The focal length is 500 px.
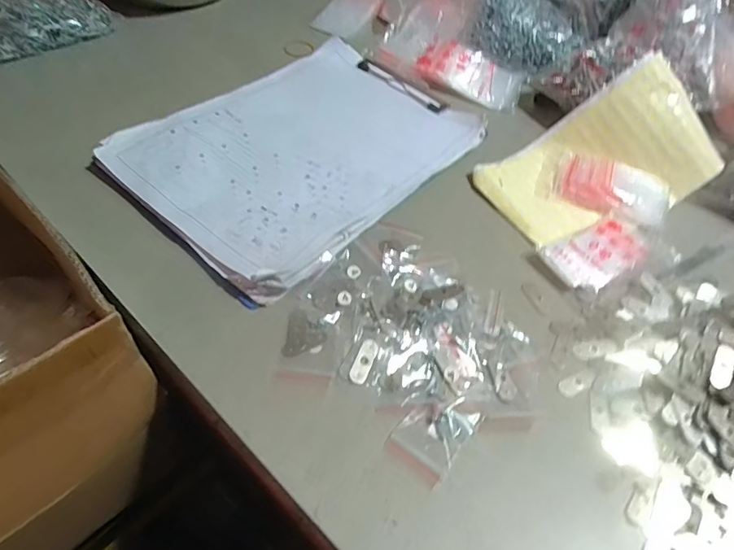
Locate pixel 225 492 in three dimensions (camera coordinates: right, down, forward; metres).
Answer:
(-0.151, 0.233, 0.537)

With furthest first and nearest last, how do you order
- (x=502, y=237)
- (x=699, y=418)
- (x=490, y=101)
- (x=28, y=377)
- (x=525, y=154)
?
(x=490, y=101)
(x=525, y=154)
(x=502, y=237)
(x=699, y=418)
(x=28, y=377)

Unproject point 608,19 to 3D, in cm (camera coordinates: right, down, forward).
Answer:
(27.1, -28.7, 56.2)

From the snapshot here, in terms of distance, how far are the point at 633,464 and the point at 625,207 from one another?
22.6cm

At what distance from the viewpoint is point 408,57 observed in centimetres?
55.1

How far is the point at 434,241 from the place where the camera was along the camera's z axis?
1.352 feet

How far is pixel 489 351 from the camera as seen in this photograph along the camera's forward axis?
0.354m

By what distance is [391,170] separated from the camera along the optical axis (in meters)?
0.438

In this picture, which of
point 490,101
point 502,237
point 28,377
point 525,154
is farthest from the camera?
point 490,101

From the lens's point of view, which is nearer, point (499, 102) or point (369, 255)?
point (369, 255)

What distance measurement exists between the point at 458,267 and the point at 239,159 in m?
0.209

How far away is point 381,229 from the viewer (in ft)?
1.361

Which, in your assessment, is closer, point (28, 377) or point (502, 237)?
point (28, 377)

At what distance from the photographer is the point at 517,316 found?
1.241ft

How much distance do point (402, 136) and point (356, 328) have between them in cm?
21.2

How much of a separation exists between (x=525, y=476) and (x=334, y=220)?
221 millimetres

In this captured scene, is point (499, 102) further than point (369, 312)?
Yes

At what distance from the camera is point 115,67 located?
525 millimetres

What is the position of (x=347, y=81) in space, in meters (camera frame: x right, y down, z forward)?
(-0.020, -0.202, 0.522)

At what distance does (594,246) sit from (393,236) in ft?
0.531

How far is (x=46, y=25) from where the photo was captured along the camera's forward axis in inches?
19.82

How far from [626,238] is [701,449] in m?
0.170

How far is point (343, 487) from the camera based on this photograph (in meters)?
0.293
